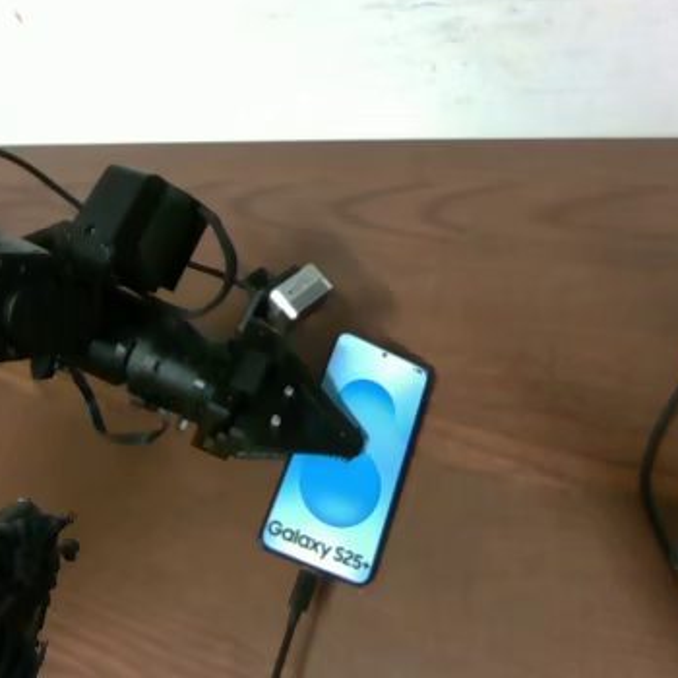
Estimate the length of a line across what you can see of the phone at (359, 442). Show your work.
Physical size ≈ 15.1 cm
Endpoints: (312, 565), (394, 354)
Apparent size = √((394 - 312)² + (565 - 354)²) = 226 px
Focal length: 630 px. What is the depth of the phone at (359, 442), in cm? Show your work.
Depth = focal length · physical size / apparent size = 630 · 15.1 / 226 = 42.1 cm
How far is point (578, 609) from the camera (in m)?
0.356
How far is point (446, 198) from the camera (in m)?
0.591
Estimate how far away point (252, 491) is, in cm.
45.2
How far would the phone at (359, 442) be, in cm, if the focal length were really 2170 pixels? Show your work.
Depth = focal length · physical size / apparent size = 2170 · 15.1 / 226 = 145.0 cm
